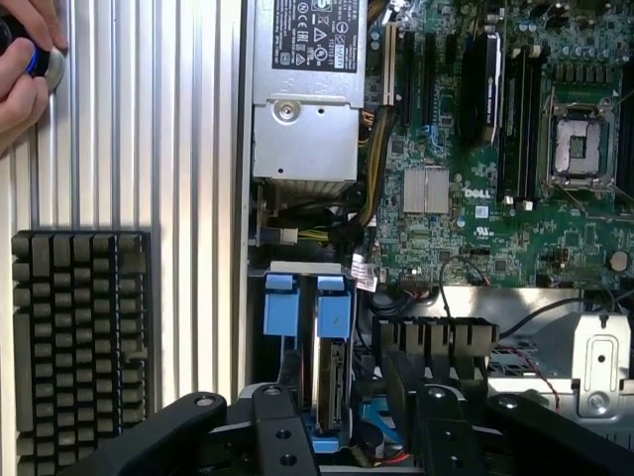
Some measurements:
Give the 3D distance separating point (415, 164) and point (299, 74). (Unit: centimeters)
=> Approximately 19.0 cm
Find the distance between point (403, 192) and point (46, 339). (Unit: centimeters)
=> Approximately 37.2 cm
Looking at this photo, what's the depth of point (160, 163) (centimeters)?
=> Approximately 40.0 cm
Which of point (403, 192) or point (265, 360) is the shorter distance from the camera?
=> Point (265, 360)
Which is the closer of the two, point (415, 164) or point (299, 74)?
=> Point (299, 74)
Work out how far point (529, 271) is from the camera's viewpoint. (Unit: centimeters)
=> Approximately 39.6 cm
What's the z-distance of point (46, 339) from the camera (centimeters)?
=> Approximately 37.0 cm
